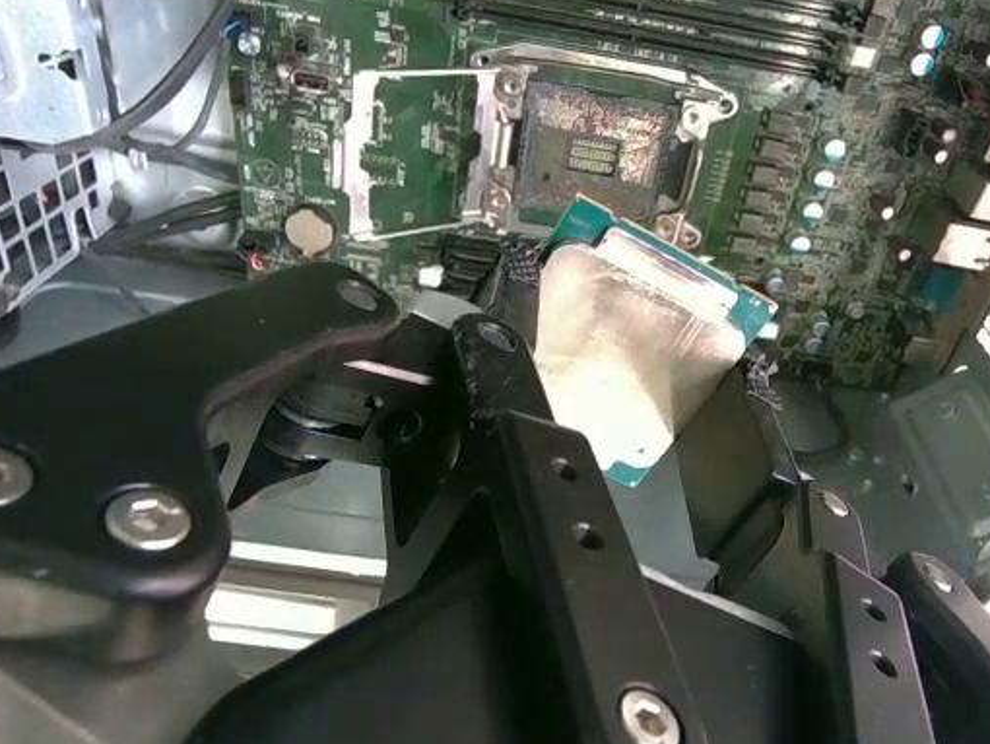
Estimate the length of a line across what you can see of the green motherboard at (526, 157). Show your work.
Physical size: about 29.4 cm
Edge pixels: (241, 157), (987, 157)
Size in pixels = 987 - 241 = 746 px
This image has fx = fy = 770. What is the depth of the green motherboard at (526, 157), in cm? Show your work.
Depth = focal length * physical size / size in pixels = 770 * 29.4 / 746 = 30.3 cm
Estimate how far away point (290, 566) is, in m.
0.233
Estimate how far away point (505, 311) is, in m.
0.127
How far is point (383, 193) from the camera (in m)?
0.320
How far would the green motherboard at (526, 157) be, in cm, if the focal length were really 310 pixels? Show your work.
Depth = focal length * physical size / size in pixels = 310 * 29.4 / 746 = 12.2 cm
